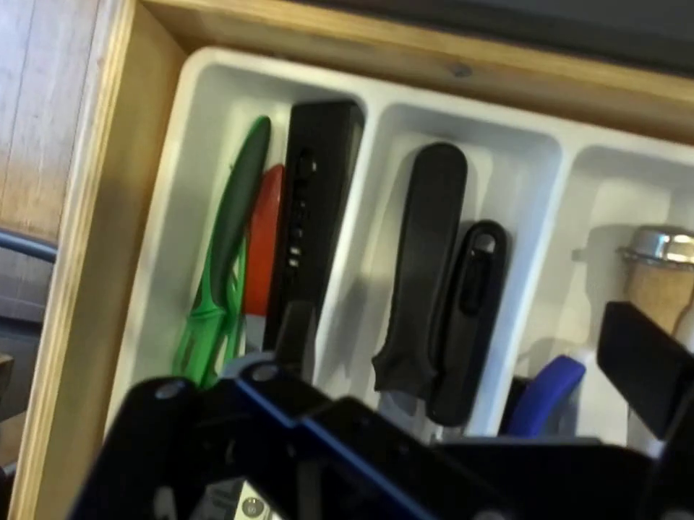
Query: longest dimension the shorter black handle at 478,280
(in centimetres)
Result: 11.0cm
Query: Jaw opening for the shorter black handle at 478,280, in centimetres?
Result: 2.5cm
Query: Find the depth of the shorter black handle at 478,280. (in centimetres)
Result: 27.8cm
